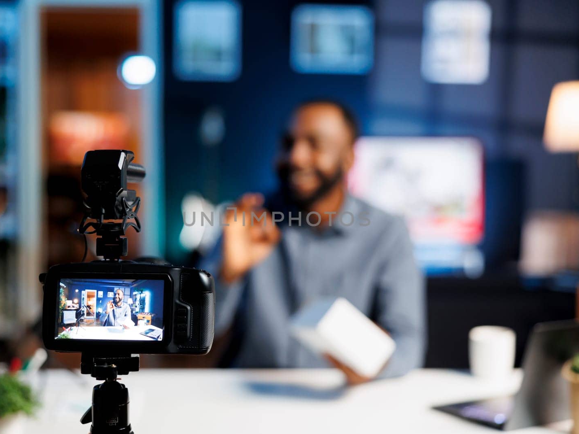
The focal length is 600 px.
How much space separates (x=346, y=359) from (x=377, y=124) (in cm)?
311

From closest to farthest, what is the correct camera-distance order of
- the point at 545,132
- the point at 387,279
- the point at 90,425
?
the point at 90,425 → the point at 387,279 → the point at 545,132

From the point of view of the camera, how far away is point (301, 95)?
13.6 feet

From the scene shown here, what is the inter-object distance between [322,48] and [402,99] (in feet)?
2.14

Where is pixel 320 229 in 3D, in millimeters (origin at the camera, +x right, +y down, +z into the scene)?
(102, 42, 2017)

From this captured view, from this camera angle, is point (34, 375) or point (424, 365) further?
point (424, 365)

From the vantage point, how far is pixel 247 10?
13.3ft

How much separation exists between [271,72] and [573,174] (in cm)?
221

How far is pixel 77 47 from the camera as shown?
646cm

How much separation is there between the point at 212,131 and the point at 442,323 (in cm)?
196

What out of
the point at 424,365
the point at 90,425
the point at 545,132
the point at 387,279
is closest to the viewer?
the point at 90,425

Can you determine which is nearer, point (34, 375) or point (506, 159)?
point (34, 375)

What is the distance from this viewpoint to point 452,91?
4.17 meters

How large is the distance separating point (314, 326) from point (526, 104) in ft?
11.7

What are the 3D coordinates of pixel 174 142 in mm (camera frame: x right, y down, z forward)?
(-786, -513, 4088)

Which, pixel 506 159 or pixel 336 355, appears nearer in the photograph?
pixel 336 355

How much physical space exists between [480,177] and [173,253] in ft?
6.74

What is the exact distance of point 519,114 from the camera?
4196 millimetres

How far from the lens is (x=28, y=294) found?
4.24m

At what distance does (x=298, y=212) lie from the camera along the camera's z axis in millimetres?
2087

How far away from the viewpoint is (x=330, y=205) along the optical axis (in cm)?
209

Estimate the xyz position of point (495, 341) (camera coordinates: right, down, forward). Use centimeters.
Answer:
(49, 30, 143)

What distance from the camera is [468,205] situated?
12.3 ft
